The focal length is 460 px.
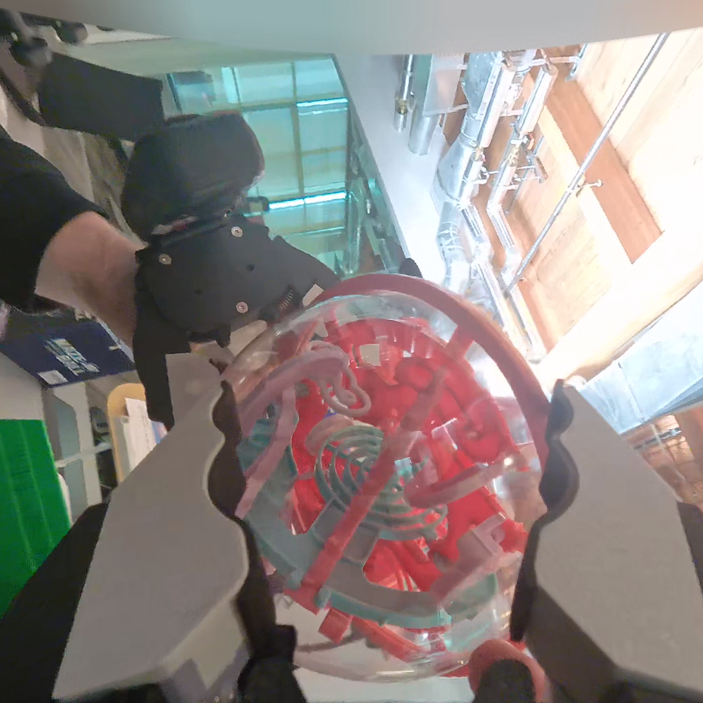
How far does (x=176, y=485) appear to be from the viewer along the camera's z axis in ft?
0.29

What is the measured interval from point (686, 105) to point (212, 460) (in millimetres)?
3215

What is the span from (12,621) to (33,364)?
96.1cm

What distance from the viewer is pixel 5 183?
0.952 ft

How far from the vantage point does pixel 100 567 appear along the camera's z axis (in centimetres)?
7.2

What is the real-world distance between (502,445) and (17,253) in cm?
29.1

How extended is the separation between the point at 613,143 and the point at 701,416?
1.80 m

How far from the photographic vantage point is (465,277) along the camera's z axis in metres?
3.80

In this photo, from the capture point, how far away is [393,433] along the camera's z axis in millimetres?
135

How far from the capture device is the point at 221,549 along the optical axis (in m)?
0.07

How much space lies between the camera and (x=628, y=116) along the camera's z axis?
285.2 cm

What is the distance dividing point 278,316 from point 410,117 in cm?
488.5

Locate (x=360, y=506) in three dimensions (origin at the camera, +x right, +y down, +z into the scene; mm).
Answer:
(3, 46, 128)

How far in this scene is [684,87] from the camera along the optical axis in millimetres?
2465

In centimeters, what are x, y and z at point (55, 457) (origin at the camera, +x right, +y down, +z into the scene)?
(-54.5, 21.0, 88.9)

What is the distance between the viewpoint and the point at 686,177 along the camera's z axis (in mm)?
2512

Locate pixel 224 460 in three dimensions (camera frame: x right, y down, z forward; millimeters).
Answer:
(-27, 25, 99)
